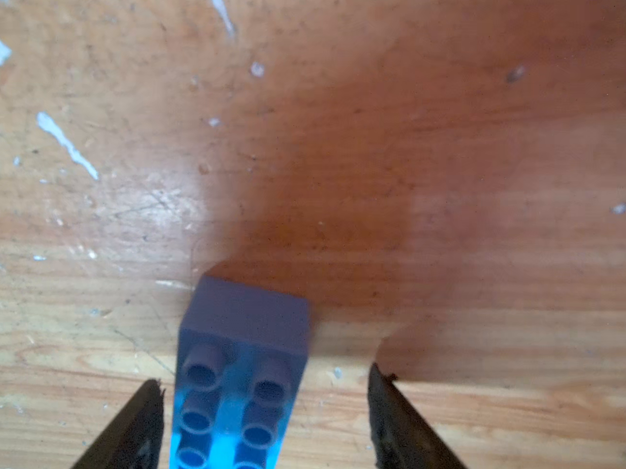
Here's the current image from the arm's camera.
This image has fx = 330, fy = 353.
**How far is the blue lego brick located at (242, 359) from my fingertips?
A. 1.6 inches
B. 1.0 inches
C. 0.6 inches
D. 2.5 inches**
B

